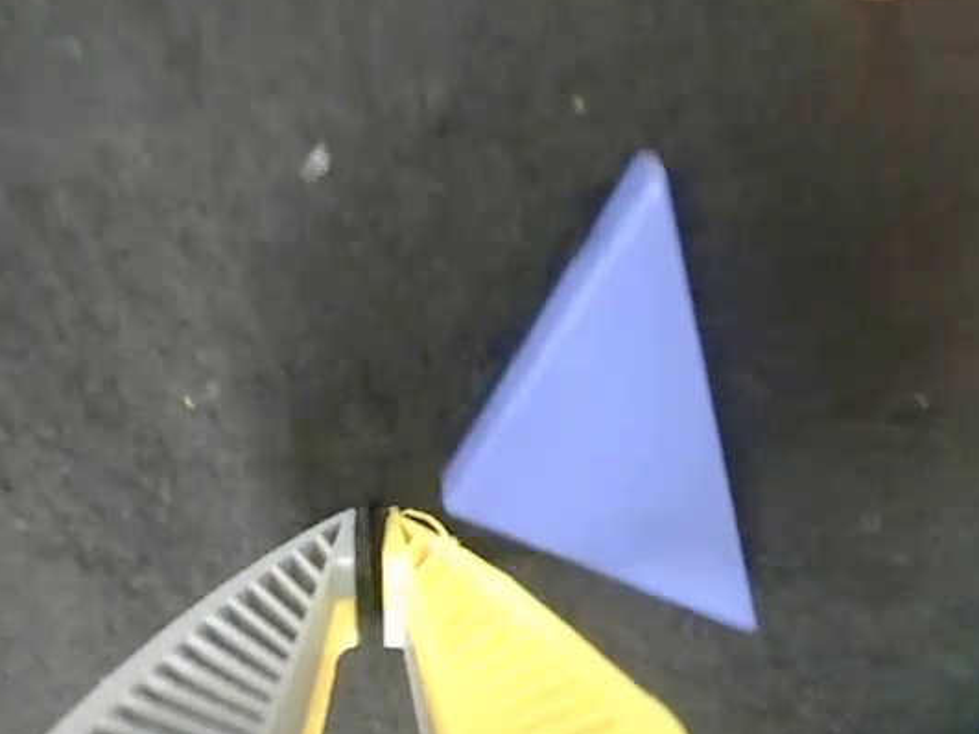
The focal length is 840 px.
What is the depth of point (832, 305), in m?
0.102
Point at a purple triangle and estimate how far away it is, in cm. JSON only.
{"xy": [622, 421], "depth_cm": 10.9}
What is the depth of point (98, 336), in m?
0.102
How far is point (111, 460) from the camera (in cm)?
11.0
